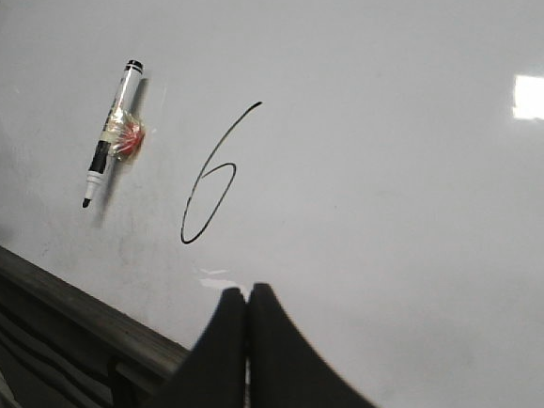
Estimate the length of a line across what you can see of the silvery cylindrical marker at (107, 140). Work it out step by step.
Actual size ~ 13.9 cm
Opposite edges: (84, 207), (137, 61)
Size in pixels = sqrt((137 - 84)**2 + (207 - 61)**2) = 155 px
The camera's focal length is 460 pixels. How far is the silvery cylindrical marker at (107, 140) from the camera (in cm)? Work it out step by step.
Depth = focal length * actual size / size in pixels = 460 * 13.9 / 155 = 41.3 cm
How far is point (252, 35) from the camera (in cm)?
37.2
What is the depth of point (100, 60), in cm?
49.0
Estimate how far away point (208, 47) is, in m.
0.399
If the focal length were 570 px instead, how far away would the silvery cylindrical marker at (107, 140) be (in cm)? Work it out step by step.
Depth = focal length * actual size / size in pixels = 570 * 13.9 / 155 = 51.1 cm
